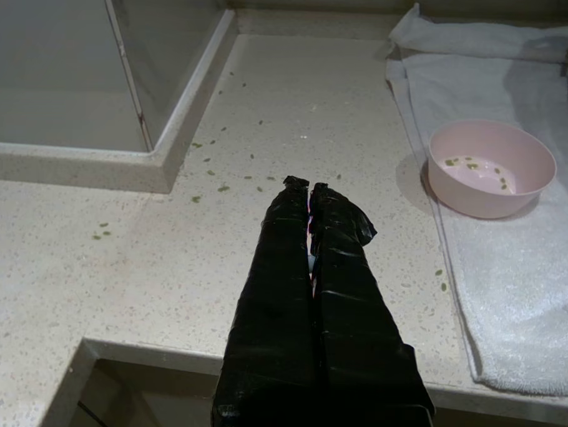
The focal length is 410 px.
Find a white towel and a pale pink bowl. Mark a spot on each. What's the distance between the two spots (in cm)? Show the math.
White towel: pixel (560, 294), depth ≈ 35.1 cm
Pale pink bowl: pixel (491, 164), depth ≈ 46.0 cm
Offset across the image ≈ 13.0 cm
Depth offset = 46.0 - 35.1 = 10.9 cm
Distance = sqrt(offset across the image^2 + depth offset^2) = sqrt(13.0^2 + 10.9^2) = 17.0 cm
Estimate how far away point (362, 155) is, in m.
0.489
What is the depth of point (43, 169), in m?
0.445
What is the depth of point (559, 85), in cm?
54.9
